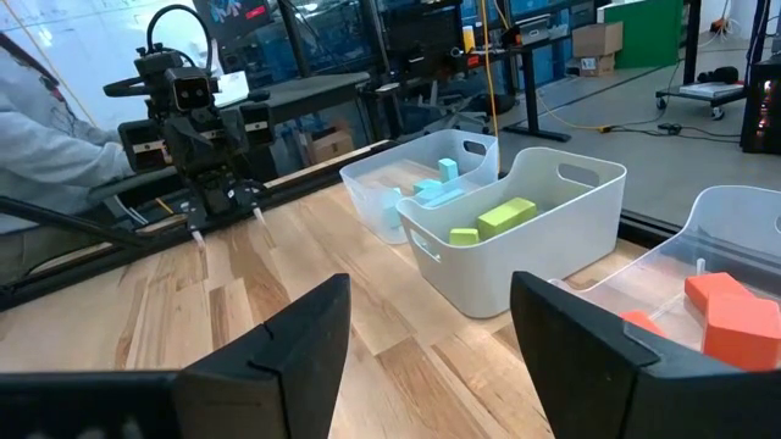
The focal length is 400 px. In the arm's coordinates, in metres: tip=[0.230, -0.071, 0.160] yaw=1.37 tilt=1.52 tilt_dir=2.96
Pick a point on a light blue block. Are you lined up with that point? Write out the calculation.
Light blue block: at (448, 168)
Spot straight below the gripper: below the picture
Gap right in the picture ≈ 0.033 m
Gap up in the picture ≈ 0.431 m
Picture right, in the arm's axes = (cos(yaw), sin(yaw)) = (cos(1.37), sin(1.37)) = (0.199, 0.980)
Picture up, in the arm's axes = (-sin(yaw), cos(yaw)) = (-0.980, 0.199)
Move = gap right × picture right + gap up × picture up = 0.033 × (0.199, 0.980) + 0.431 × (-0.980, 0.199) = (-0.416, 0.118) m
Target = tip + move = (0.230, -0.071) + (-0.416, 0.118) = (-0.186, 0.047) m
Distance to move = √((-0.416)² + 0.118²) = 0.432 m
Lined up (within 0.02 m)? 0.432 ≥ 0.02, so no
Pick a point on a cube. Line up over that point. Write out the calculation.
Cube: at (709, 284)
Spot straight below the gripper: below the picture
Gap right in the picture ≈ 0.194 m
Gap up in the picture ≈ 0.160 m
Picture right, in the arm's axes = (cos(yaw), sin(yaw)) = (cos(1.37), sin(1.37)) = (0.199, 0.980)
Picture up, in the arm's axes = (-sin(yaw), cos(yaw)) = (-0.980, 0.199)
Move = gap right × picture right + gap up × picture up = 0.194 × (0.199, 0.980) + 0.160 × (-0.980, 0.199) = (-0.118, 0.222) m
Target = tip + move = (0.230, -0.071) + (-0.118, 0.222) = (0.112, 0.151) m
Distance to move = √((-0.118)² + 0.222²) = 0.251 m
Already lined up (within 0.02 m)? 0.251 ≥ 0.02, so no
